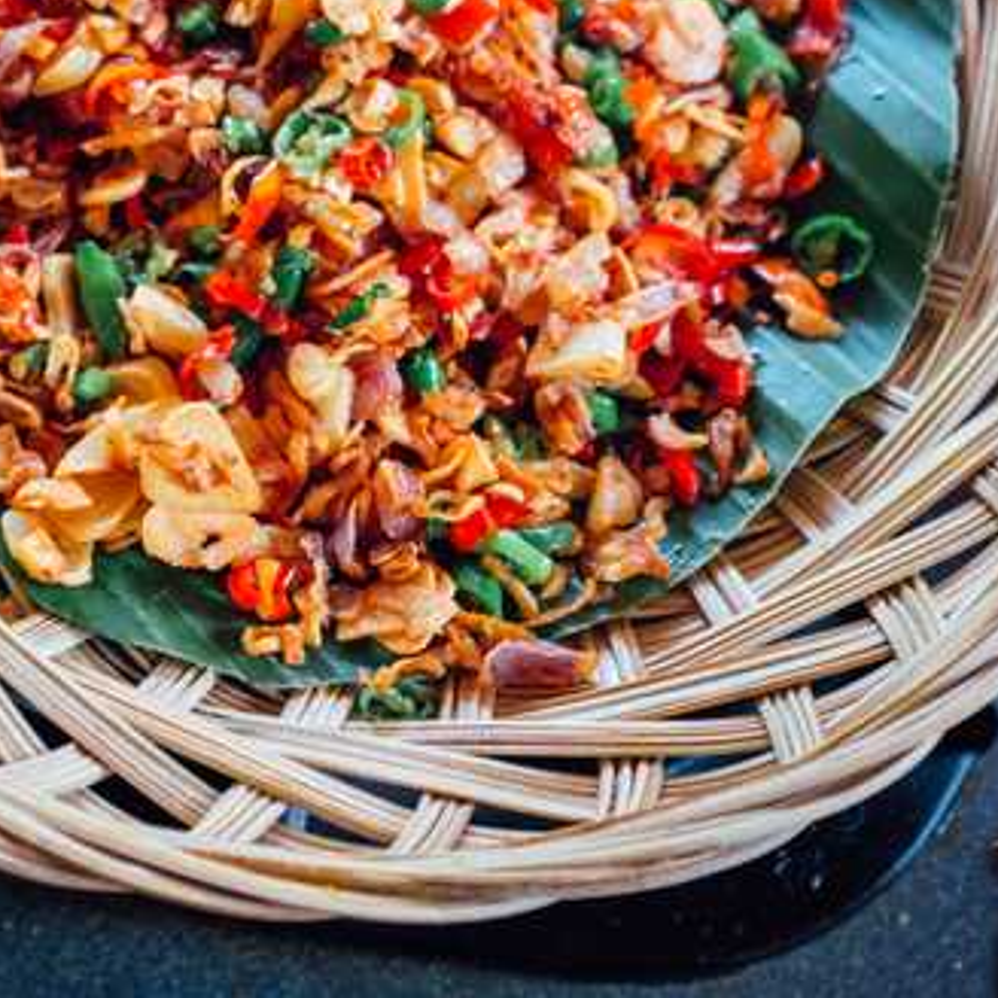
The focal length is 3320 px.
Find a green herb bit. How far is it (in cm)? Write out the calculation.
Pixel: (101, 296)
Opposite edges: (89, 238), (114, 360)
Apparent size = sqrt((114 - 89)^2 + (360 - 238)^2) = 125 px
Real size ≈ 1.6 cm
Distance from the camera = focal length * real size / apparent size = 3320 * 1.6 / 125 = 42.5 cm
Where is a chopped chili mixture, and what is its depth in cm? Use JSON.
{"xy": [357, 144], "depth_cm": 41.5}
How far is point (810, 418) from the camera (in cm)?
42.2
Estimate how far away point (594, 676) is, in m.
0.41
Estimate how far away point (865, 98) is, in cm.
44.6
